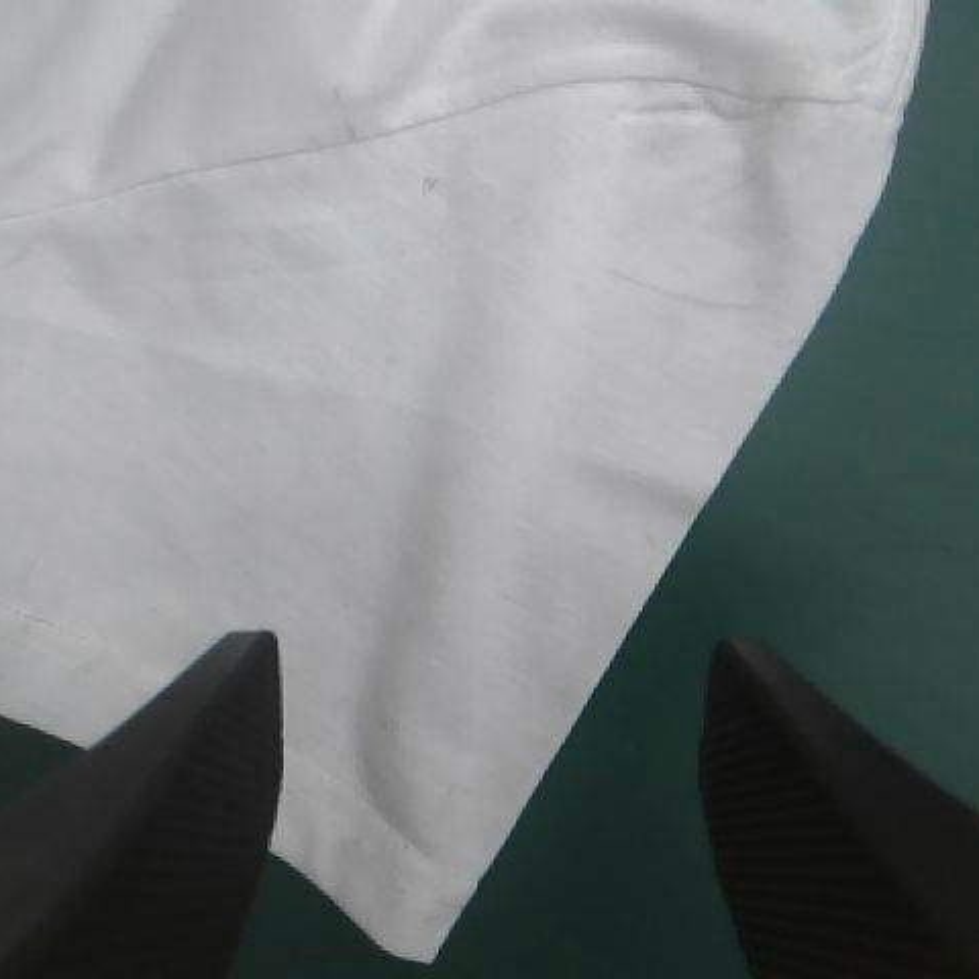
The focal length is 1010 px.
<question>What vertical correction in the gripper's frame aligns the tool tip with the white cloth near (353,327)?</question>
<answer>2.1 centimeters up</answer>
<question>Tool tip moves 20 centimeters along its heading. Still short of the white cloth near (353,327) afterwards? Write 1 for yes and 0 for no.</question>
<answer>0</answer>
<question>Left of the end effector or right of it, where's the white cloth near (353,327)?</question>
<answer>left</answer>
